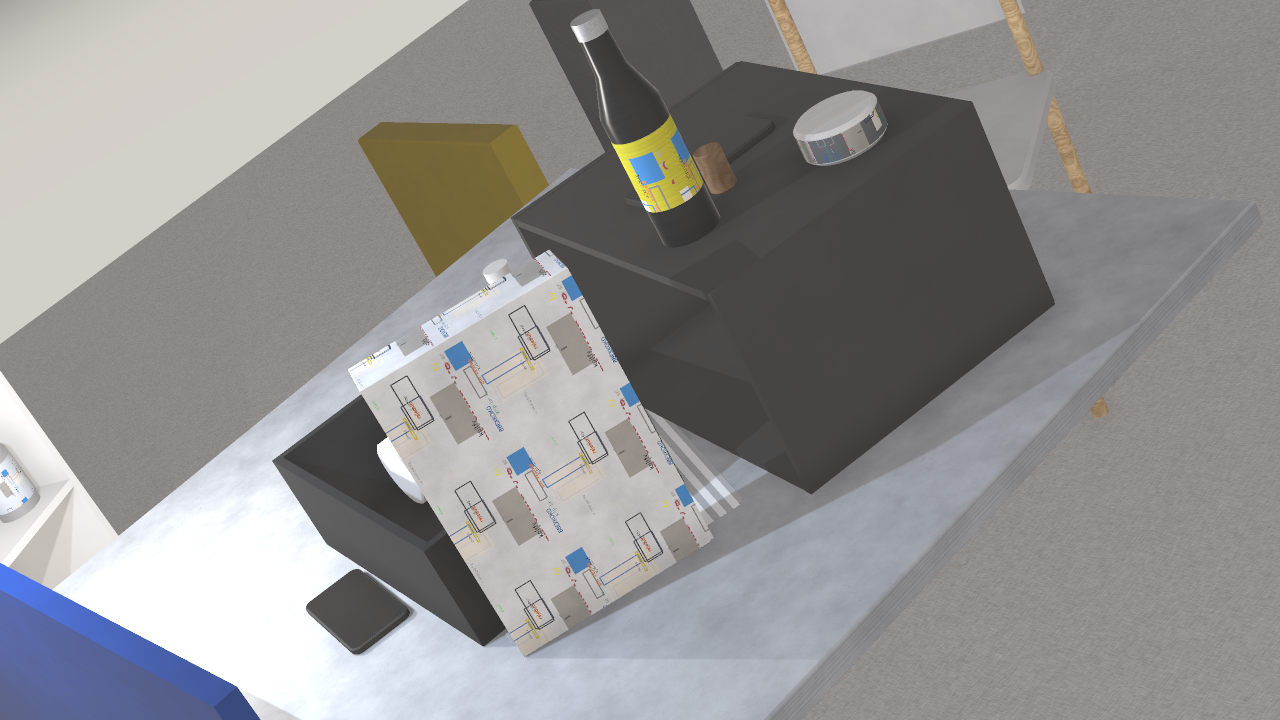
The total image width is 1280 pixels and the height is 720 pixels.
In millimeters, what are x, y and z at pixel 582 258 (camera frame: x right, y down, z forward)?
(-62, -110, 2135)

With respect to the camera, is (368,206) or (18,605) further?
(368,206)

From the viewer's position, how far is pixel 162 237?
253.46 inches

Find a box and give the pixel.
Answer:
(533, 451)

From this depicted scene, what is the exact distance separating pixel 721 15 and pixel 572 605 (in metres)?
4.19

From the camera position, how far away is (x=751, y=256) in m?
1.76

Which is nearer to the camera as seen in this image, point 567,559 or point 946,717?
point 567,559

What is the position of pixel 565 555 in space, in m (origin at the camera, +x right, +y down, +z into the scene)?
(-0.068, 0.178, 1.793)

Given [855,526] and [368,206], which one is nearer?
[855,526]

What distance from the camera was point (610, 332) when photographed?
7.125 feet

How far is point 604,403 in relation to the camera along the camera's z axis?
1755mm

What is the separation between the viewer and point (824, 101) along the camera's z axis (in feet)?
6.18

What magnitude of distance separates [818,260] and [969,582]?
139.9cm

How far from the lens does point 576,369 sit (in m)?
1.74

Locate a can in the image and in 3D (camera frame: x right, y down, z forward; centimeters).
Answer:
[840, 128], at (18.6, -21.4, 181.7)

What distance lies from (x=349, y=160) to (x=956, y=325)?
457.7 cm

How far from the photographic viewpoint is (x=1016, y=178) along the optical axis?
307.2cm

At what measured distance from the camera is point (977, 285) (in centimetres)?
186.5

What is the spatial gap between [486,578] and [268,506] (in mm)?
628
